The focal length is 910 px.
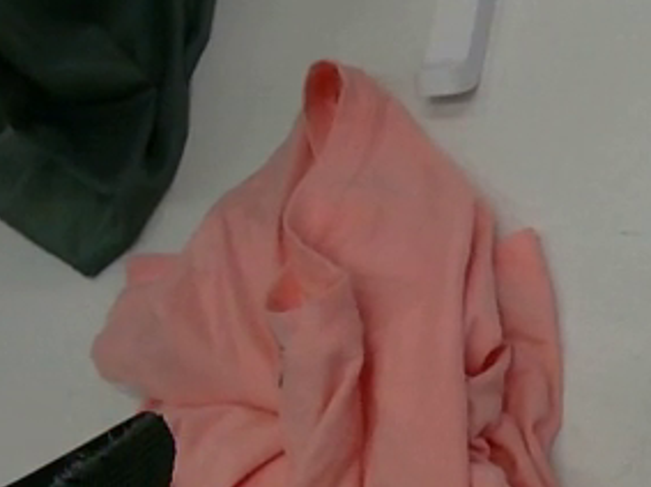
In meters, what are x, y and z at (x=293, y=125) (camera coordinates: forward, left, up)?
(0.553, 0.018, 0.070)

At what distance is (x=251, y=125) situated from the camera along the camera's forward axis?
0.604 meters

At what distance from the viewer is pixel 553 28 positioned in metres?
0.504

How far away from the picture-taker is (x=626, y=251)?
1.414 ft

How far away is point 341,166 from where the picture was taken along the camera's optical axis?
50.7 centimetres

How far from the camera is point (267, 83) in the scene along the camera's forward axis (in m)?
0.610

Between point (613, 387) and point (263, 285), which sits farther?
point (263, 285)

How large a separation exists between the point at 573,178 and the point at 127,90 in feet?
1.074

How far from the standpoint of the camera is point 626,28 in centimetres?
47.9

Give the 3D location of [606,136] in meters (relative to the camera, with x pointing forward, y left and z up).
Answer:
(0.461, -0.146, 0.056)

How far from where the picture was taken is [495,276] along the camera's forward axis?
17.82 inches

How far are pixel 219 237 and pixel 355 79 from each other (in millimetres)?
118

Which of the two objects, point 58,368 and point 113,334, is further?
point 58,368

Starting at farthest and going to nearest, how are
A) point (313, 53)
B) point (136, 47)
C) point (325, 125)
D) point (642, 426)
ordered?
point (136, 47), point (313, 53), point (325, 125), point (642, 426)

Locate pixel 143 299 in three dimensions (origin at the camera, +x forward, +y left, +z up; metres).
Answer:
(0.561, 0.107, -0.034)

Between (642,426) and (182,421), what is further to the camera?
(182,421)

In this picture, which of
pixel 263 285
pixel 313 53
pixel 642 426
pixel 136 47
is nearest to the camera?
pixel 642 426

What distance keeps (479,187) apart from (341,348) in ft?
0.433

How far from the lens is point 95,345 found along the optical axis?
56.7 centimetres

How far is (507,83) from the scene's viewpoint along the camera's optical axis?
1.665ft

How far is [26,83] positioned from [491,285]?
34.0 centimetres

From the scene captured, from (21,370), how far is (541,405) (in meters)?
0.372

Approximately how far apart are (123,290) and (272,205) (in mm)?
138
